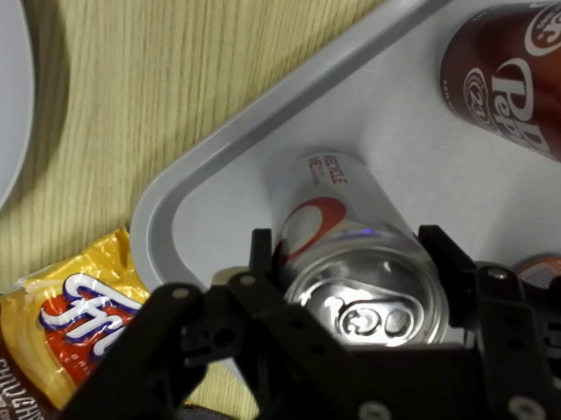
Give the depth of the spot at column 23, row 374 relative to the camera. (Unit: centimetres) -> About 22.1cm.
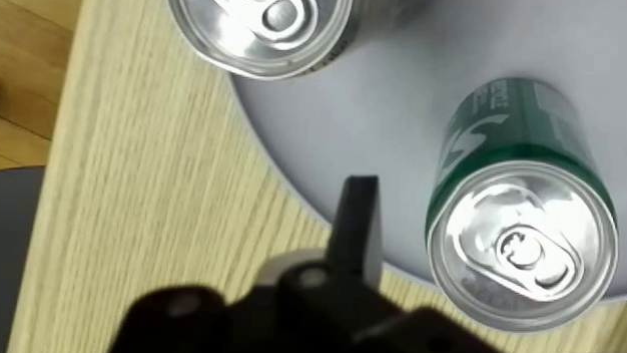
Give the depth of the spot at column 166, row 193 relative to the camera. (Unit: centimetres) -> About 34.8cm.
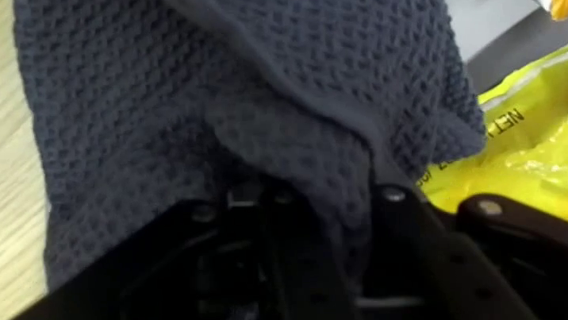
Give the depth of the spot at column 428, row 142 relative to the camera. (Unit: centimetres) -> About 15.4cm.
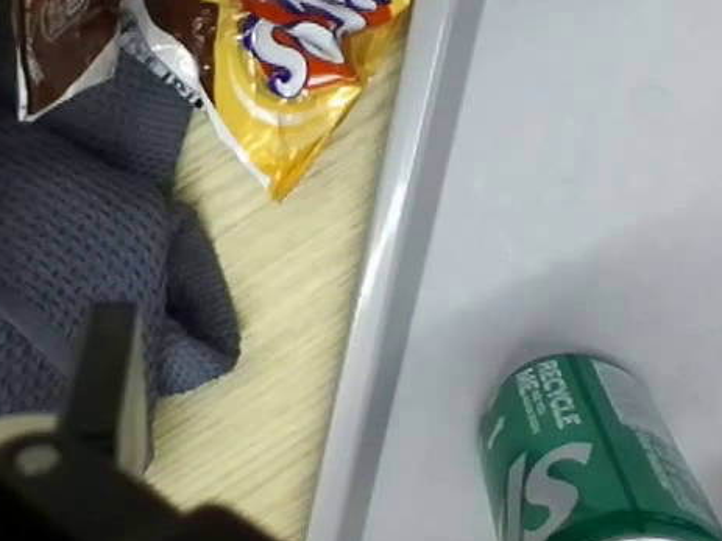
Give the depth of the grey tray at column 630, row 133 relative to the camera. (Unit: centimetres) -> About 35.5cm.
